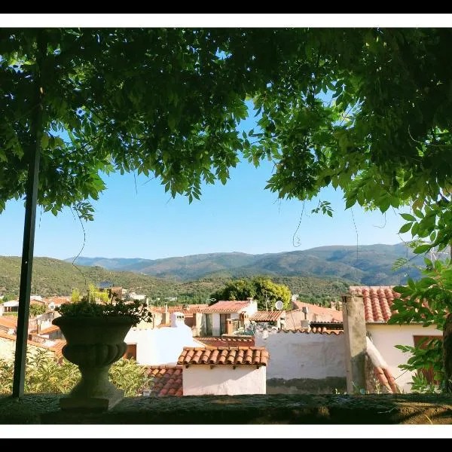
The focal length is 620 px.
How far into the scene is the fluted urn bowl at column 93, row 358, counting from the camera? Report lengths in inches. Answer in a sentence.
The distance from the camera to the fluted urn bowl at column 93, row 358 is 127.4 in.
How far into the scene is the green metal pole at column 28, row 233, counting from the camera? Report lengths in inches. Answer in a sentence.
The distance from the camera to the green metal pole at column 28, row 233 is 133.1 in.
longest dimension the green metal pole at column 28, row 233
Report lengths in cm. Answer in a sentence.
The actual length of the green metal pole at column 28, row 233 is close to 199.0 cm.
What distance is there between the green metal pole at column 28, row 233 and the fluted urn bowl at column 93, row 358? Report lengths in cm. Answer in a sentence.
The green metal pole at column 28, row 233 and the fluted urn bowl at column 93, row 358 sit about 77.7 cm from each other.
